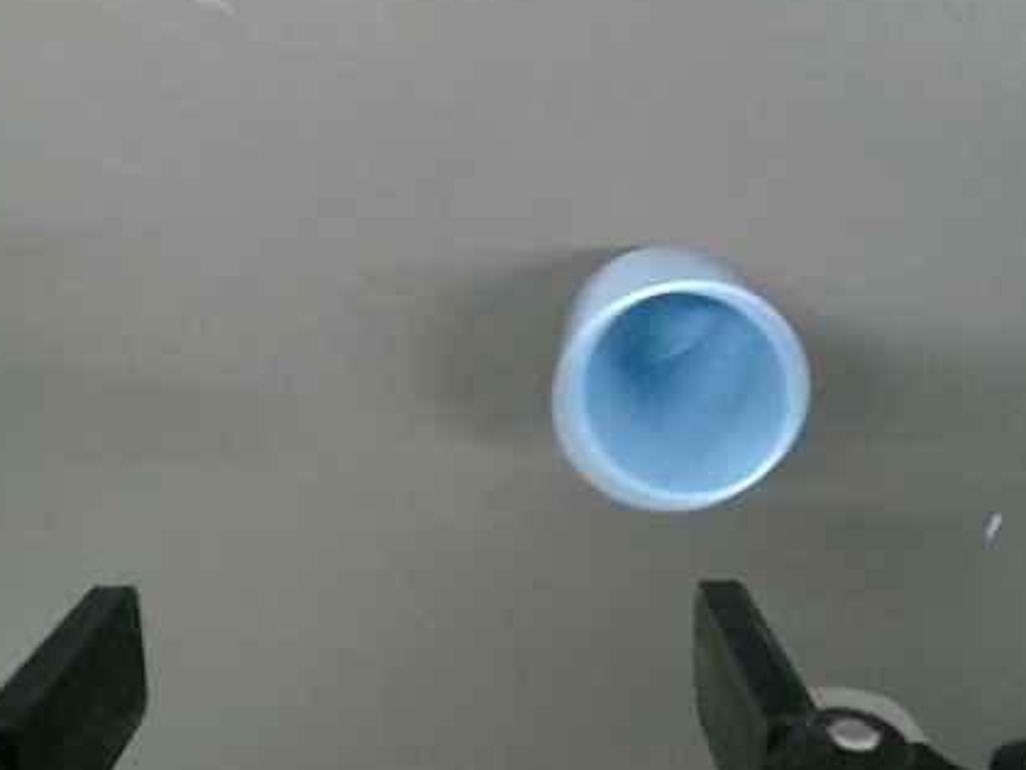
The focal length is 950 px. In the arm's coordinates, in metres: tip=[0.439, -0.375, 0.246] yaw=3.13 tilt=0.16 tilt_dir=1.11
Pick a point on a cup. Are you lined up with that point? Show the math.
Cup: at (682, 375)
Going straight down, the gripper lands at: (499, 294)
Offset right in the picture: about 0.076 m
Offset up in the picture: about -0.030 m
Picture right, in the arm's axes = (cos(yaw), sin(yaw)) = (cos(3.13), sin(3.13)) = (-1.000, 0.012)
Picture up, in the arm's axes = (-sin(yaw), cos(yaw)) = (-0.012, -1.000)
Move = offset right * picture right + offset up * picture up = 0.076 * (-1.000, 0.012) + (-0.030) * (-0.012, -1.000) = (-0.076, 0.031) m
Target = tip + move = (0.439, -0.375) + (-0.076, 0.031) = (0.363, -0.344) m
Distance to move = sqrt((-0.076)^2 + 0.031^2) = 0.082 m
Lined up (within 0.02 m)? 0.082 >= 0.02, so no
